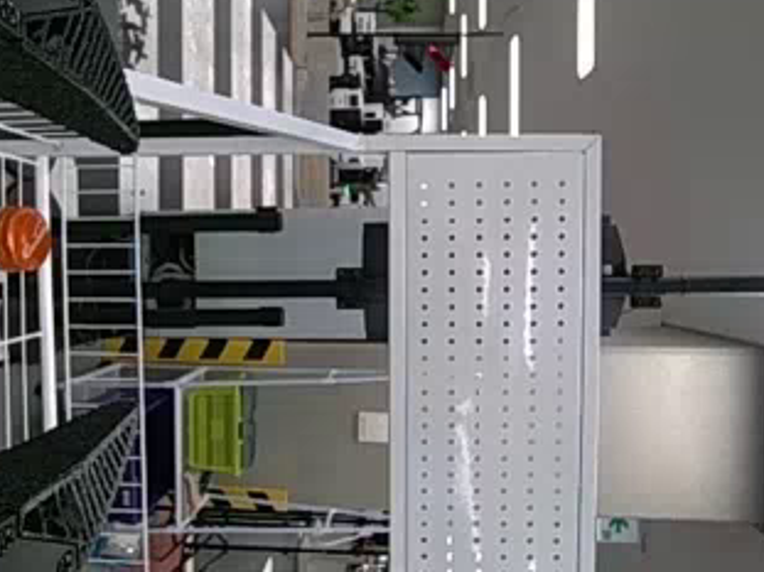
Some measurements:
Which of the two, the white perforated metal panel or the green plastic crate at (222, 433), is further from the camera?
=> green plastic crate
